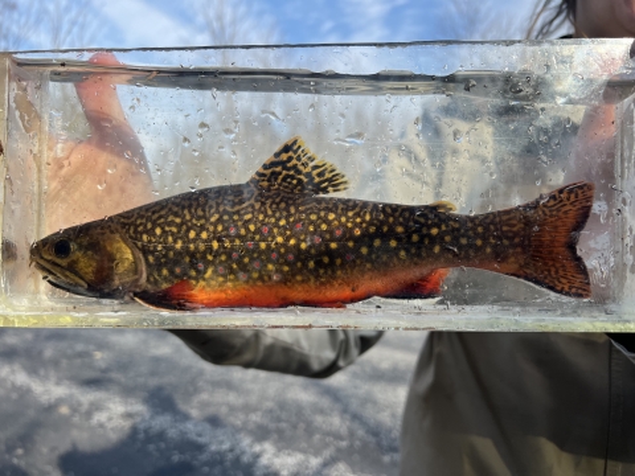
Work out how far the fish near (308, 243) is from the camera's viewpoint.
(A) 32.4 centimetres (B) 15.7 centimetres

(A)

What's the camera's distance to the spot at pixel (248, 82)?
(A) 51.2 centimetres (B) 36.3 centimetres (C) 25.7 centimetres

(B)

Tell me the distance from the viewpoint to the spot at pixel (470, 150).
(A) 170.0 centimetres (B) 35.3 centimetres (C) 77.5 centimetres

(B)

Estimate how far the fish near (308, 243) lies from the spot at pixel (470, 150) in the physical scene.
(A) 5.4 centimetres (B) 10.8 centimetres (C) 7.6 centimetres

(B)

